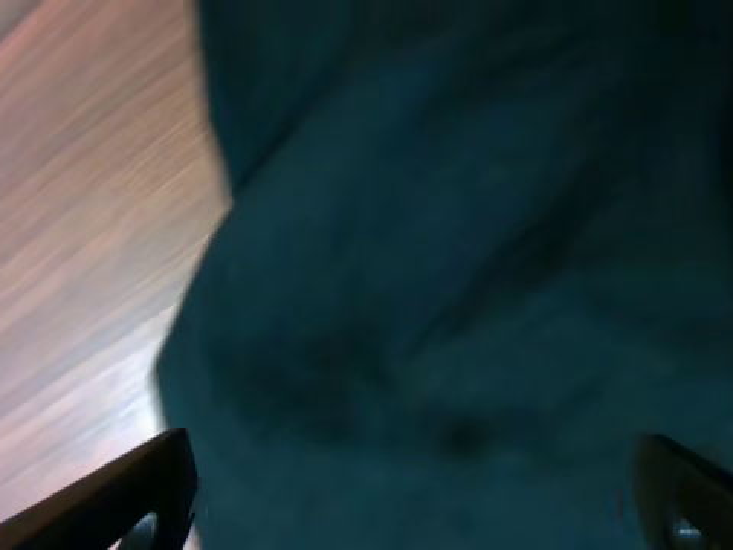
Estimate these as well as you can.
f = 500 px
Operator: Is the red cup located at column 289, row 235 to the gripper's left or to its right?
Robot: no red cup in view
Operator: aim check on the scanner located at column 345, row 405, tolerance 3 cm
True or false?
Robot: not in the image
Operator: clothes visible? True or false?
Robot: true
